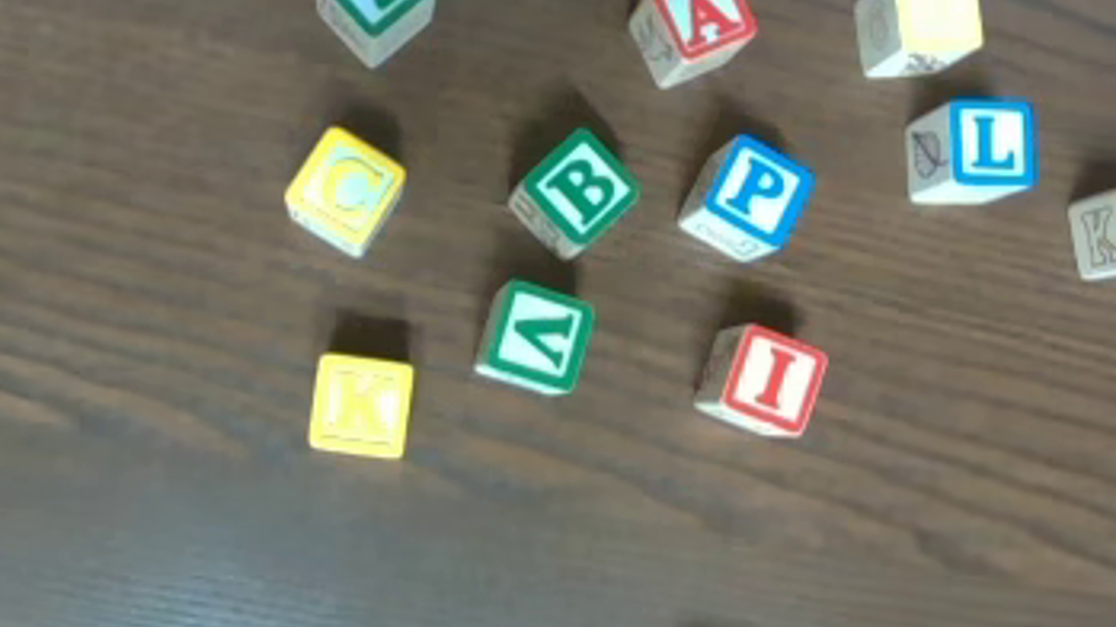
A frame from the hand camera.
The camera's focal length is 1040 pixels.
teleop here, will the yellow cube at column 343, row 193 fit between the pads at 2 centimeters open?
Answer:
No.
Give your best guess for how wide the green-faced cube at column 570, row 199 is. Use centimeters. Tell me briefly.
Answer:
I'd say 3.6 centimeters.
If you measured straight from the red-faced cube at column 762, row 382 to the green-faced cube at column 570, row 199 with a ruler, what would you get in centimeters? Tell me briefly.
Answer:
They're about 8.7 centimeters apart.
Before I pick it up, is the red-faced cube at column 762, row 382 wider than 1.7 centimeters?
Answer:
Yes.
